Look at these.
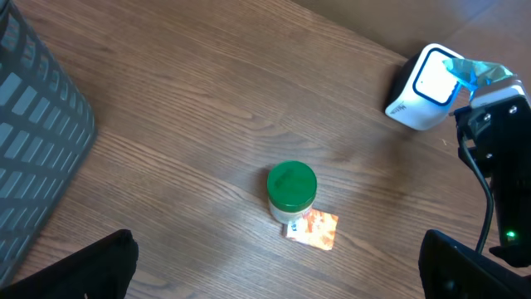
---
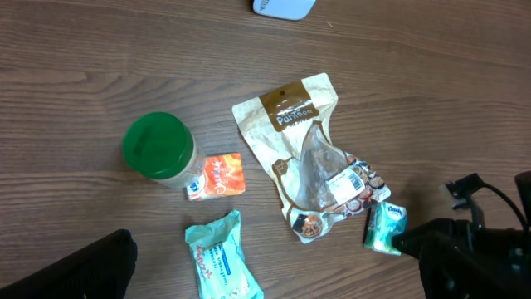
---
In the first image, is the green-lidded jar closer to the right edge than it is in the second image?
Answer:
yes
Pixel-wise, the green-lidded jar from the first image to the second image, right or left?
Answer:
left
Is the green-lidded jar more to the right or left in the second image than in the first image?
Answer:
left
